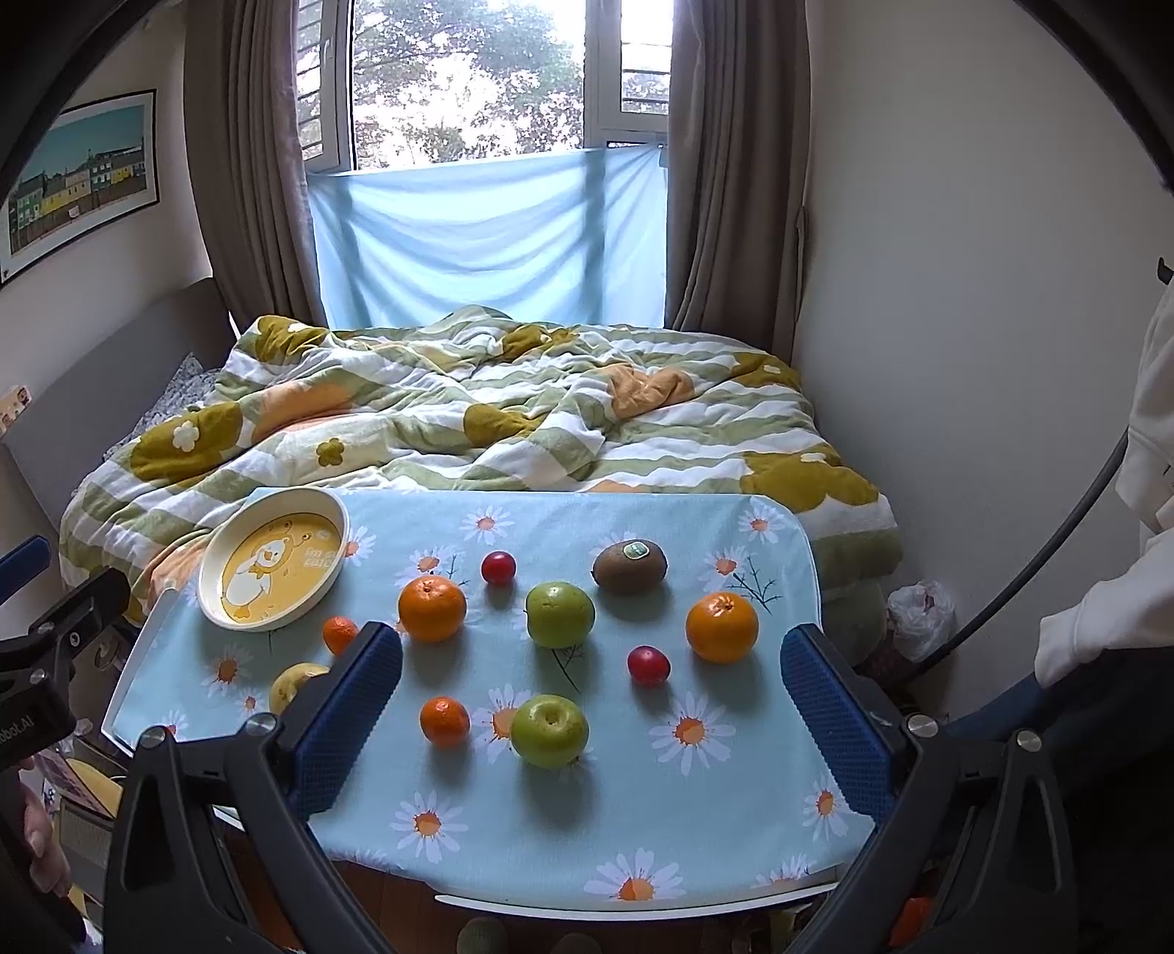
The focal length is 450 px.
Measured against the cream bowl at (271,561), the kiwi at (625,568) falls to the right in the image.
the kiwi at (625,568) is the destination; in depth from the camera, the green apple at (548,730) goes farther
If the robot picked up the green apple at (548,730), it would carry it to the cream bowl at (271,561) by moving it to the left in the frame.
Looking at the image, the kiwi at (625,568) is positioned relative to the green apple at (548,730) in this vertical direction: up.
